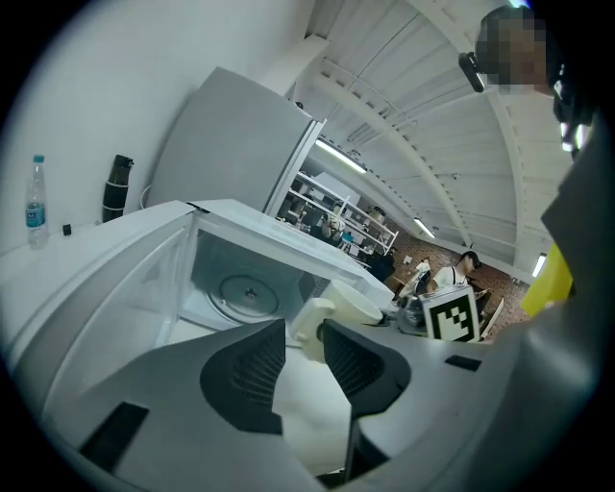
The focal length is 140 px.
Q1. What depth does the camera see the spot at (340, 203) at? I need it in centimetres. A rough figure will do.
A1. 360

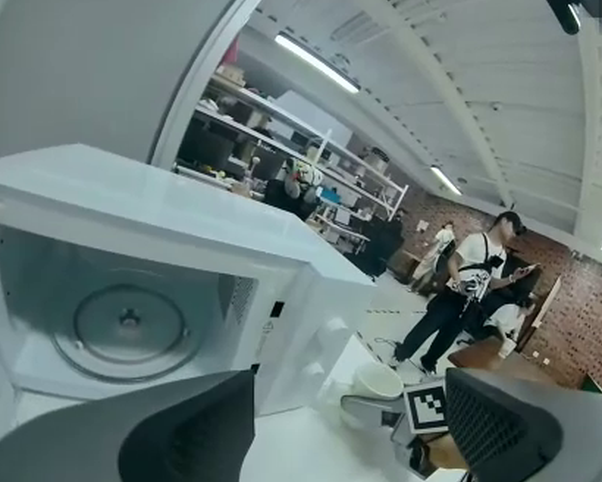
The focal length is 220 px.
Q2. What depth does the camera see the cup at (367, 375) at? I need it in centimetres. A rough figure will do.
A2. 34

